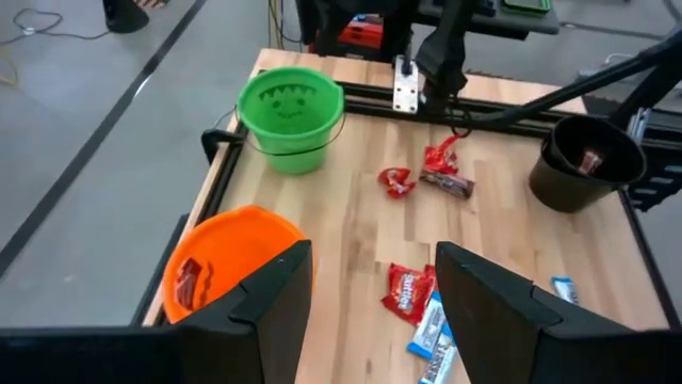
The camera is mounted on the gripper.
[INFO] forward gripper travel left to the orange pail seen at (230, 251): 32.0 cm.
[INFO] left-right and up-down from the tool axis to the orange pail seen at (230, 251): Left: 16.6 cm, down: 17.7 cm.
